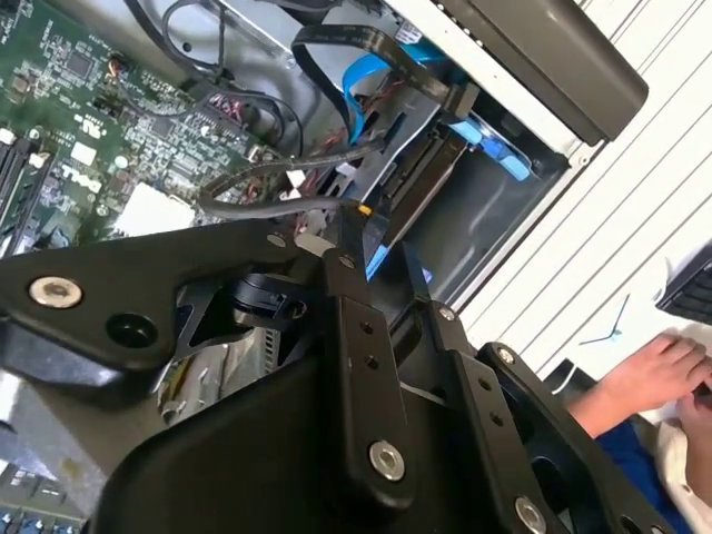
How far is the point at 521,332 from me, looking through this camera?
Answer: 465 millimetres.
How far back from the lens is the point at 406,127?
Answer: 214 millimetres.
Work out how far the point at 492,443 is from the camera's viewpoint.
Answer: 78 millimetres.
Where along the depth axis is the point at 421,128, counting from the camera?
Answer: 201 millimetres.
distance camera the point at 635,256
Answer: 441 millimetres.
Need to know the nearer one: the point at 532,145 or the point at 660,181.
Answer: The point at 532,145.
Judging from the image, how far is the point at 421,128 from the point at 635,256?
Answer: 354 millimetres.
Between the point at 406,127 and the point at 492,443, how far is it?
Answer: 168 millimetres.
